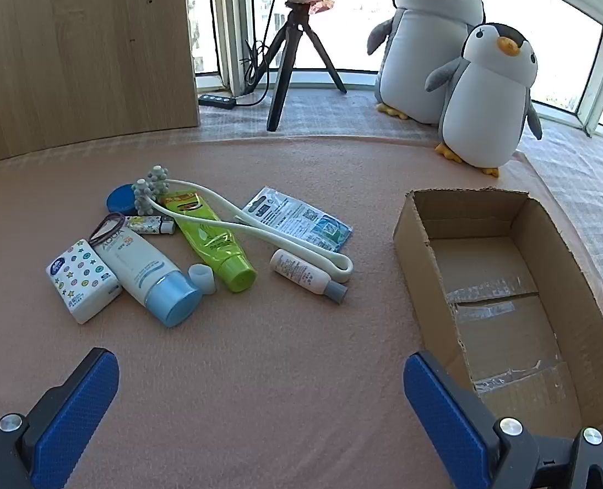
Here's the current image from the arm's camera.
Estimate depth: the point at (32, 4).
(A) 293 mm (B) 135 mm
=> (A)
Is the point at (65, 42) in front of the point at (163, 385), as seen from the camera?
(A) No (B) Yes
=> (A)
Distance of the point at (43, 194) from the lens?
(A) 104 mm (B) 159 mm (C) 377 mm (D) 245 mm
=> (C)
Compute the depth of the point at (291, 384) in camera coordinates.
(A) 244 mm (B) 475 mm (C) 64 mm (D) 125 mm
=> (A)
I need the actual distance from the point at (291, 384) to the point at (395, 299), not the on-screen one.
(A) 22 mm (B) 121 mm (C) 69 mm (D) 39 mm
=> (B)
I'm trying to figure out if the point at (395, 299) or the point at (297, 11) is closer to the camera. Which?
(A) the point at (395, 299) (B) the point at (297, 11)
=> (A)
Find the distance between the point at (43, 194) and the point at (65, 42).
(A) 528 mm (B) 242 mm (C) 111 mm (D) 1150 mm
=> (B)
